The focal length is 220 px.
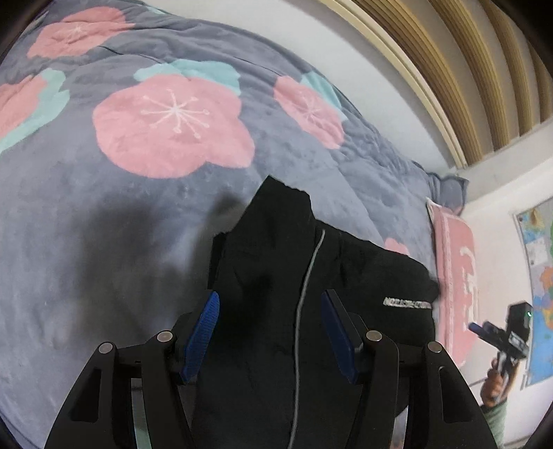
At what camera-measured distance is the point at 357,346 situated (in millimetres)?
67

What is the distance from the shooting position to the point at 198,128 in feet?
0.854

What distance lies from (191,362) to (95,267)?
161 mm

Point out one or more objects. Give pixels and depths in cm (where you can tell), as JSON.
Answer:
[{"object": "map poster", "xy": [542, 278]}, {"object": "thin grey cord", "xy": [302, 295]}, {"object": "pink towel-like cloth", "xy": [454, 285]}, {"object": "grey-blue quilt", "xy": [101, 225], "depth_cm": 15.9}, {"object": "black garment", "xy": [262, 348], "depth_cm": 17.6}]

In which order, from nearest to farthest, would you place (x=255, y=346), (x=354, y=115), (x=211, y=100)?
(x=255, y=346) → (x=211, y=100) → (x=354, y=115)

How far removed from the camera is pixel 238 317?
0.587 ft

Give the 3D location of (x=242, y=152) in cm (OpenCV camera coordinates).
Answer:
(-4.9, -10.6, 29.8)

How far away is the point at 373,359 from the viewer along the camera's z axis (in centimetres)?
6.0

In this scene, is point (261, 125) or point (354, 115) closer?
point (261, 125)

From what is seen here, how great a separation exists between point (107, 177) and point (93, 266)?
0.307 ft

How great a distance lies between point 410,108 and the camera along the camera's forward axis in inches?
22.41

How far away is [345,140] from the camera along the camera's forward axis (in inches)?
20.17

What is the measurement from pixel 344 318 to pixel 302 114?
1.529 ft

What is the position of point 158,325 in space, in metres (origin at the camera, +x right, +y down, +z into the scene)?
(-0.115, 0.098, 0.169)

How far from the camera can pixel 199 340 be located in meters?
0.078

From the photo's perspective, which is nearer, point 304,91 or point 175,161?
point 175,161

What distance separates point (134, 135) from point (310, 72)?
49.8 cm

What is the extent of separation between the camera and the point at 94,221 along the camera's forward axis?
0.154 metres
